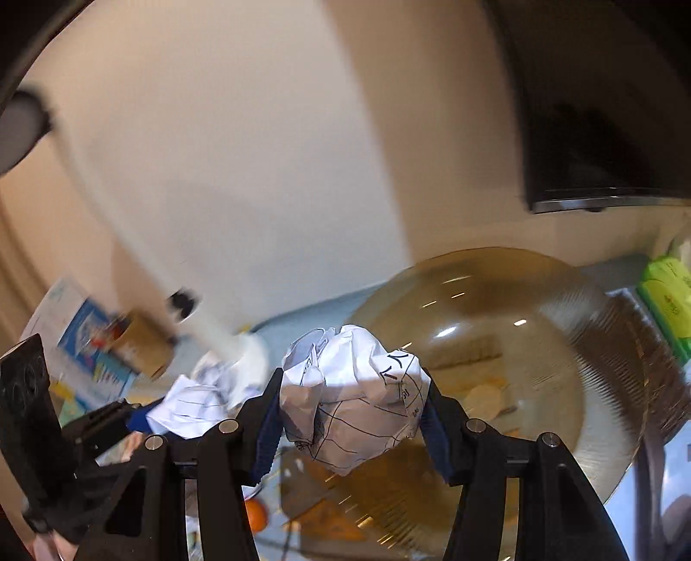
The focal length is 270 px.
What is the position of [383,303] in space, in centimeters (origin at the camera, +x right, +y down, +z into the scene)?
(3.5, 0.3, 26.4)

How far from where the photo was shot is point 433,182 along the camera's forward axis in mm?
229

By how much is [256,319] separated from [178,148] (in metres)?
0.277

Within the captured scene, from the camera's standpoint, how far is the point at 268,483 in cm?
23.0

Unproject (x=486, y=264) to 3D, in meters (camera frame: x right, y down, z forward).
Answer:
(0.146, -0.038, 0.253)

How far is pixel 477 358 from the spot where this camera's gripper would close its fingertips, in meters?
0.179

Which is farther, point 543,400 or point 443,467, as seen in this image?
point 543,400

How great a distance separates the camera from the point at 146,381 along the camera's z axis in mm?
437

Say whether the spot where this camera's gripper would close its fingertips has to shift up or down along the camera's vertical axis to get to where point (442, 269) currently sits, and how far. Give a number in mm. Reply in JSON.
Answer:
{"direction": "up", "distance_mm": 70}

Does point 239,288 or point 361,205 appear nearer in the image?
point 361,205

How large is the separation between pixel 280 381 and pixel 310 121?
212 mm

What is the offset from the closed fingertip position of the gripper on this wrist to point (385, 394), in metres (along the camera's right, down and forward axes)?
(0.012, -0.004, -0.041)

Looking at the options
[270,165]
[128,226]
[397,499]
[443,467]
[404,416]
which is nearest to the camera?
[443,467]

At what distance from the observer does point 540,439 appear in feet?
0.197

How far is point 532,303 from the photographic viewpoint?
243mm

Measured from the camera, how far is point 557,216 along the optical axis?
228 mm

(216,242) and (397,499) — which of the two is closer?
(397,499)

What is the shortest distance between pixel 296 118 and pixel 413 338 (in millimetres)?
248

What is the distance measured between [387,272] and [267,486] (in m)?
0.285

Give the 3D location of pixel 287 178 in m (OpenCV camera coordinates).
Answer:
(-0.060, -0.120, 0.237)

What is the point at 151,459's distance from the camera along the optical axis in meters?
0.052

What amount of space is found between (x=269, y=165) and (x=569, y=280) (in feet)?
1.038

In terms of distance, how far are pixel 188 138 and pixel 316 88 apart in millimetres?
140

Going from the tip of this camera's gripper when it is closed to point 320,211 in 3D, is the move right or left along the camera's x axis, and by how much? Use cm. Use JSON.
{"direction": "left", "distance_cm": 3.0}

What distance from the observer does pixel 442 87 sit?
0.525ft

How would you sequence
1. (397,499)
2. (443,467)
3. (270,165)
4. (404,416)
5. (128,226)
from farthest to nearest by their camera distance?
1. (128,226)
2. (270,165)
3. (397,499)
4. (404,416)
5. (443,467)

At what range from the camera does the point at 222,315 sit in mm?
404
